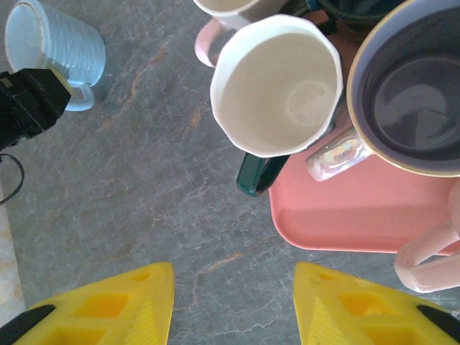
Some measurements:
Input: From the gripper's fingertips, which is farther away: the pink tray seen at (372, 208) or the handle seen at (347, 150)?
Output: pink tray
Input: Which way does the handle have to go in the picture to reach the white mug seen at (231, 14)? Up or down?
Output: up
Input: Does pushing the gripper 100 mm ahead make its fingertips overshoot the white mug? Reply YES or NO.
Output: NO.
